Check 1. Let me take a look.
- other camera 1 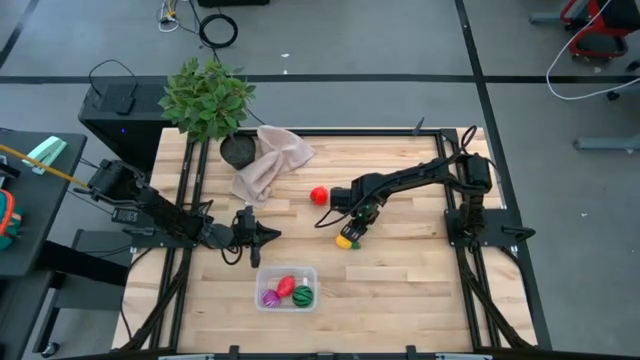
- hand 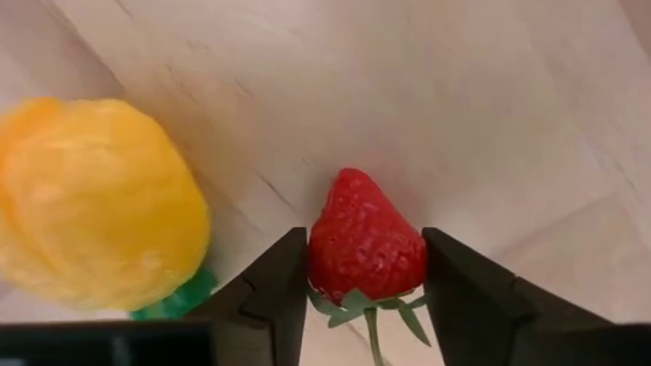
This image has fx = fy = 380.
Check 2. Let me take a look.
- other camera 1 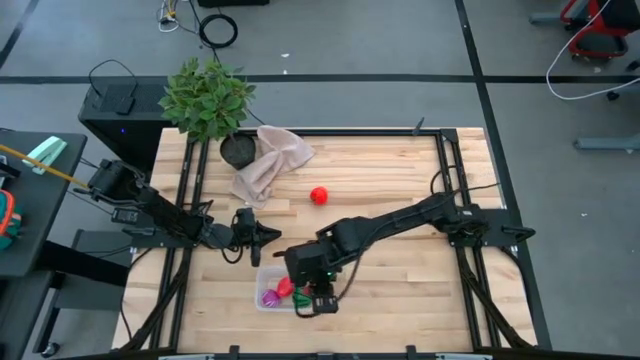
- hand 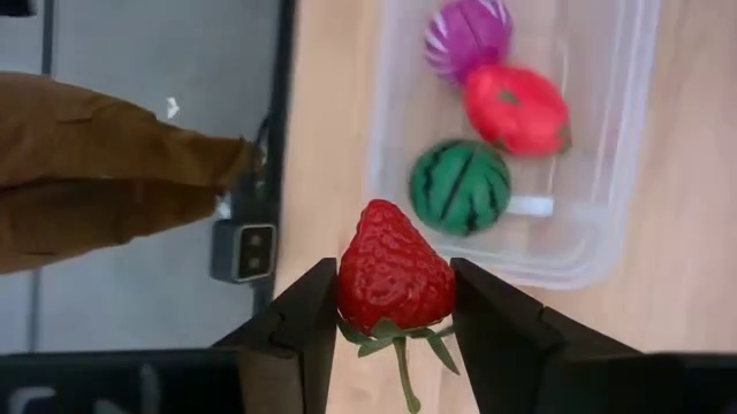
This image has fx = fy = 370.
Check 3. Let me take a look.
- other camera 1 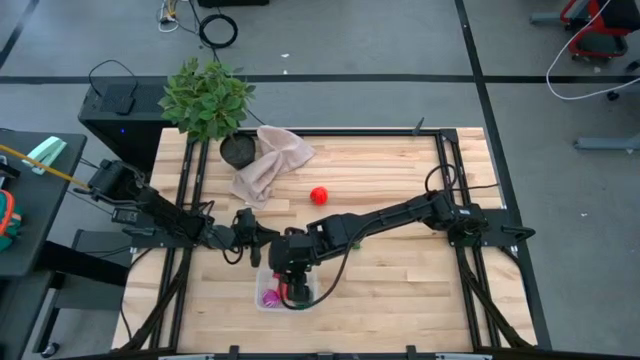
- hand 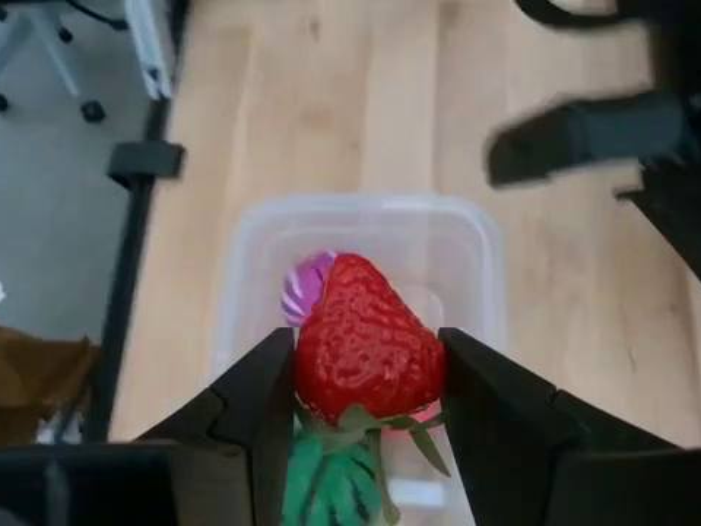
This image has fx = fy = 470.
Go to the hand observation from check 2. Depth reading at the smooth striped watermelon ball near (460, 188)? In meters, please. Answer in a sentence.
I'd estimate 0.203 m.
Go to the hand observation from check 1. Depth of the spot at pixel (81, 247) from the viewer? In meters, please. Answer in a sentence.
Its depth is about 0.081 m.
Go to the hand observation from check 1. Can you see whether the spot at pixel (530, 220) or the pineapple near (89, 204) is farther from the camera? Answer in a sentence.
It would be the spot at pixel (530, 220).
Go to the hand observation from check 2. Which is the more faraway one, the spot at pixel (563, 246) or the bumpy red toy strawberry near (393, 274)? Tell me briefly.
the spot at pixel (563, 246)
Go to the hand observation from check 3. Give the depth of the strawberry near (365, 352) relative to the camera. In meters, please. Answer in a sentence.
I'd estimate 0.086 m.
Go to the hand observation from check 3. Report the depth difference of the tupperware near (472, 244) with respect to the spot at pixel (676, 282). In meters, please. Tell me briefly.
Estimated -0.055 m.
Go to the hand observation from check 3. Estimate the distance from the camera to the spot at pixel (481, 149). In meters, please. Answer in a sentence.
It's 0.302 m away.
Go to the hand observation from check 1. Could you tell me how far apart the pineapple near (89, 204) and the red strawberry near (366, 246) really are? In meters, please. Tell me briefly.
Straight line: 0.060 m.
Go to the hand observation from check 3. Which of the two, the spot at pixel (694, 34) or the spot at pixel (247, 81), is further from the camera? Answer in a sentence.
The spot at pixel (247, 81) lies farther out.
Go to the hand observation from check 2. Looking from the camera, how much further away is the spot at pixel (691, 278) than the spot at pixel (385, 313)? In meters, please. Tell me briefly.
By about 0.135 m.
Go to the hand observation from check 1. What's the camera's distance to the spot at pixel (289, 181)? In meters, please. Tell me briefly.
Estimated at 0.116 m.
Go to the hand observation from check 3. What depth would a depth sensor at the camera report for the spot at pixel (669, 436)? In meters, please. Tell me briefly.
Approximately 0.241 m.
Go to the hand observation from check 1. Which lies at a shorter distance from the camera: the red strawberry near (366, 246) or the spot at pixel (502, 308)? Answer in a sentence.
The spot at pixel (502, 308) is the nearer one.
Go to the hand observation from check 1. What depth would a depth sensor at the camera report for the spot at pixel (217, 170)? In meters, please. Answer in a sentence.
It's about 0.118 m away.
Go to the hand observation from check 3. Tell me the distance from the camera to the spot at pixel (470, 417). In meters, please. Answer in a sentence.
The spot at pixel (470, 417) sits about 0.088 m away.
